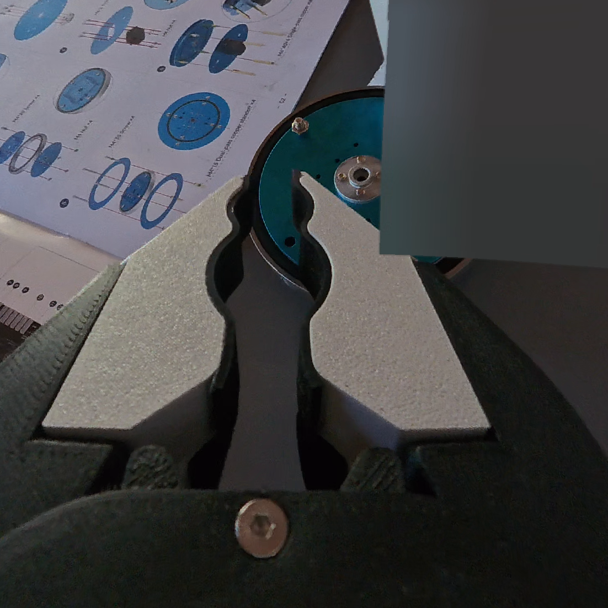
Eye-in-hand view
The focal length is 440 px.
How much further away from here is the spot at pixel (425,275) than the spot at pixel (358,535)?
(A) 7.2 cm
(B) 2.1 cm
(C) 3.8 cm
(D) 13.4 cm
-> (C) 3.8 cm
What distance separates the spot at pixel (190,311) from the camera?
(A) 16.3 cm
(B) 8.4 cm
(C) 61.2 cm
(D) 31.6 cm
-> (B) 8.4 cm
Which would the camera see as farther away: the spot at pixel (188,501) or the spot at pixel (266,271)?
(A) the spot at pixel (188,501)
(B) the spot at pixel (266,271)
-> (B) the spot at pixel (266,271)
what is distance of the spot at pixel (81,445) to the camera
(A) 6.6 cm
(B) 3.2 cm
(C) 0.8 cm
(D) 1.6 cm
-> (A) 6.6 cm
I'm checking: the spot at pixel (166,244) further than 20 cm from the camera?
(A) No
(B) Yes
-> (A) No
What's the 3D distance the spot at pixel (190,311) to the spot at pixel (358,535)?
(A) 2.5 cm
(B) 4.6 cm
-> (B) 4.6 cm
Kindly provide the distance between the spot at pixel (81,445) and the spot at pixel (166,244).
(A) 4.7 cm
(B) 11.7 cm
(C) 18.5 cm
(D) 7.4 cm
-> (A) 4.7 cm
